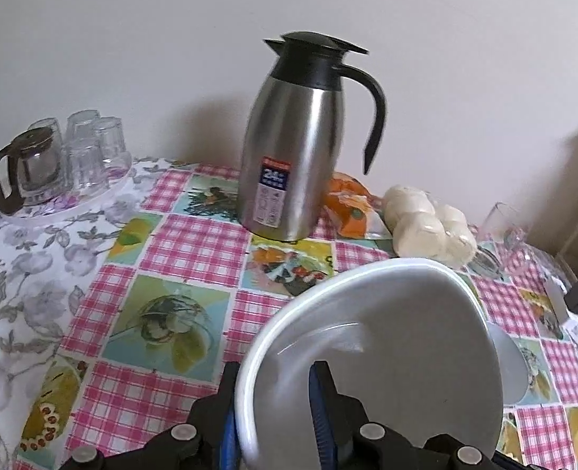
> For this photo, is pixel (540, 251) or pixel (152, 31) closer to the camera?
1: pixel (152, 31) 2: pixel (540, 251)
1
> What's the z-distance of pixel (213, 290) from the camera?
1: 235 mm 2: 358 mm
2
> Need the camera-distance difference: pixel (225, 213) minus pixel (372, 367).
1: 164 mm 2: 336 mm 3: 235 mm 4: 114 mm
2
> Can you tell how far pixel (223, 355) is from the camera?
1: 64 mm 2: 138 mm 3: 296 mm
3
> What's the depth of pixel (175, 271) in this frame?
1: 220 mm 2: 368 mm
2
